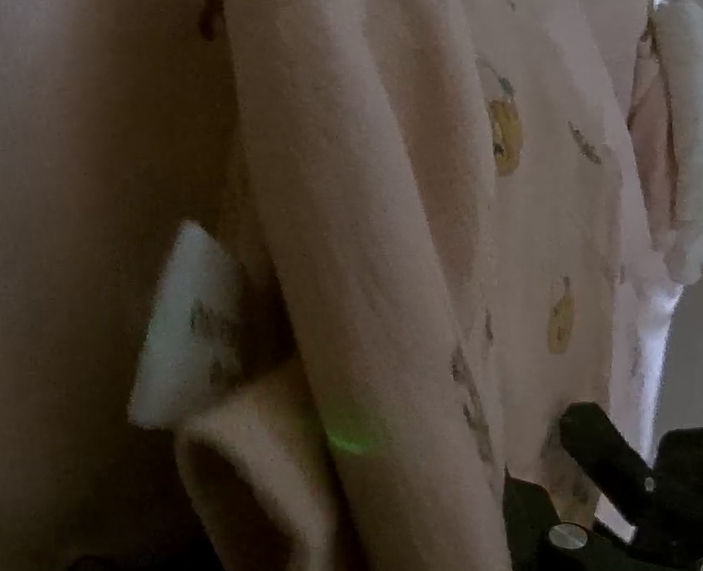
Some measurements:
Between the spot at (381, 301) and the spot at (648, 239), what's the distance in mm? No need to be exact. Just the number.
489
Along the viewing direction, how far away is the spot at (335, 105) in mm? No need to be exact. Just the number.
63
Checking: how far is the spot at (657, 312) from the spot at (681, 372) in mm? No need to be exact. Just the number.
575
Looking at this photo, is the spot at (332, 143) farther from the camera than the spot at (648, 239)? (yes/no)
no
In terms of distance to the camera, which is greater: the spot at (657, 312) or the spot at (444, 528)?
spot at (657, 312)
